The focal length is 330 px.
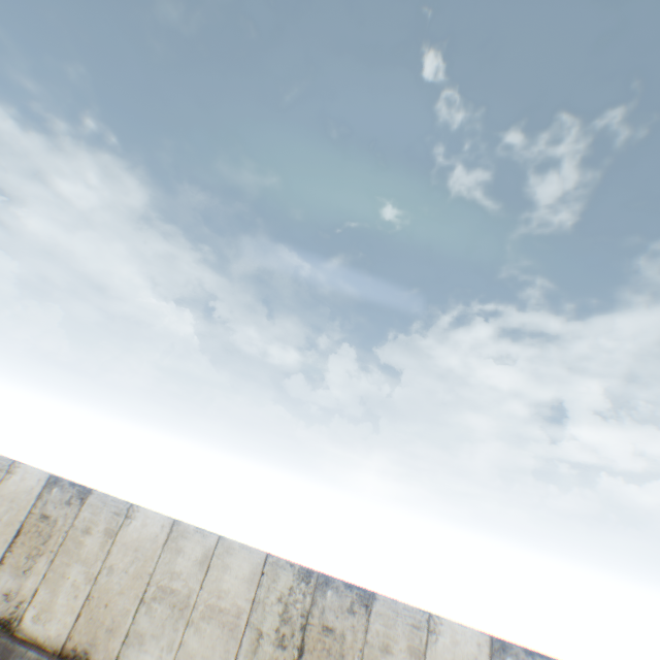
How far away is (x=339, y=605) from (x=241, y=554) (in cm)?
242

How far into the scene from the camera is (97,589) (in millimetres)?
7465

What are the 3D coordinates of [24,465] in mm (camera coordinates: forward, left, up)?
(8805, 8158, -3618)

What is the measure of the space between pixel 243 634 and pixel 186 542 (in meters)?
2.26

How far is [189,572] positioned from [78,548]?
2824 millimetres

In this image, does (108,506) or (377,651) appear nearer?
(377,651)

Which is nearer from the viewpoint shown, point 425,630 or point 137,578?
point 425,630

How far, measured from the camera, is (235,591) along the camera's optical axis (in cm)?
729

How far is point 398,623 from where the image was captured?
6.86 metres

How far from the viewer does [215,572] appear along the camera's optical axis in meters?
7.46

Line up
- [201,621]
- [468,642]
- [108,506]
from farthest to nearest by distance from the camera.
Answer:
[108,506]
[201,621]
[468,642]

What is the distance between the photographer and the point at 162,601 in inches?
287

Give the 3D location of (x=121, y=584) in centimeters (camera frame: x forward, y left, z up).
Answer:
(748, 473, -576)

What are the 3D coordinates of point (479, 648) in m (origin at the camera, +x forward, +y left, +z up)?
(6.61, -2.99, -6.38)

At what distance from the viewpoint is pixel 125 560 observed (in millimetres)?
7684

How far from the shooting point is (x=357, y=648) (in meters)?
6.73

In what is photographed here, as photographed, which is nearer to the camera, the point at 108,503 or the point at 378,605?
the point at 378,605

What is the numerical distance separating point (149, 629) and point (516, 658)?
7.58 meters

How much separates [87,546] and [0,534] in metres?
2.31

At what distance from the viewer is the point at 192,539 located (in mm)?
7785

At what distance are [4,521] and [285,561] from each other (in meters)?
7.14

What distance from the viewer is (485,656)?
655 cm

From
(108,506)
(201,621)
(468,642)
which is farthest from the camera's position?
(108,506)
